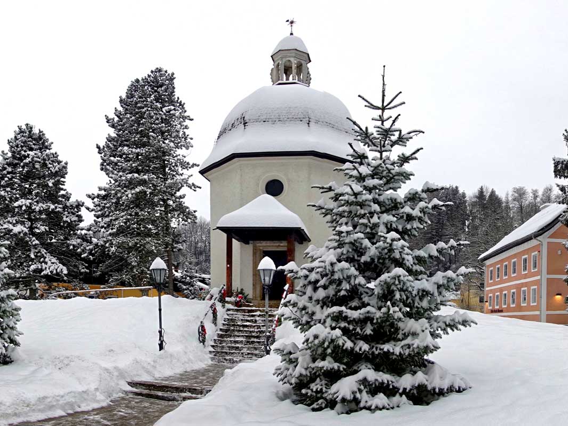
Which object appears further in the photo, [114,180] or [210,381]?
[114,180]

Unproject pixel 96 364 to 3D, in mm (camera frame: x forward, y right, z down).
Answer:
(10984, -4417, 3562)

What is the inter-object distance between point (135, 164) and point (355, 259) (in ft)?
72.7

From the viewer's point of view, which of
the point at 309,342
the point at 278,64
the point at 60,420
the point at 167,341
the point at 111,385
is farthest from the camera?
the point at 278,64

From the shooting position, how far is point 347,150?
22.7m

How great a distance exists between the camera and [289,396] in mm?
7234

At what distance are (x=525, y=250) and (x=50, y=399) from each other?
30.7m

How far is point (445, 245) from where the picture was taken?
7.06 metres

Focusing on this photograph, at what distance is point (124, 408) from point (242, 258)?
1157cm

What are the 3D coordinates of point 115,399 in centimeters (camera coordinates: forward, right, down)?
(999, -361, 399)

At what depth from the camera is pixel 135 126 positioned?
28.5m

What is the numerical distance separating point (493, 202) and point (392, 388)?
63464mm

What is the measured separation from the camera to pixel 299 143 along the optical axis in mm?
21029

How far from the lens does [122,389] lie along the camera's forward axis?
34.9ft

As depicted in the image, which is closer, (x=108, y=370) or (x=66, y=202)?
(x=108, y=370)

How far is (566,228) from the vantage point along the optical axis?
28.2 meters

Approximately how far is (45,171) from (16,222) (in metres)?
3.41

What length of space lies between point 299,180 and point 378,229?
14.1 meters

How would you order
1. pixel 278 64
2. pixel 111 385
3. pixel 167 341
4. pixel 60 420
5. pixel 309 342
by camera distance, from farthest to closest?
pixel 278 64 → pixel 167 341 → pixel 111 385 → pixel 60 420 → pixel 309 342

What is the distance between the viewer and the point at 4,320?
10.6 metres

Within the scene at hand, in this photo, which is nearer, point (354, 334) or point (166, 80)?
point (354, 334)

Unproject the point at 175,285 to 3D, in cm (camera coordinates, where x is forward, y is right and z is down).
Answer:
(3450, -800, 535)

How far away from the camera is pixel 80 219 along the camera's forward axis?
94.3ft
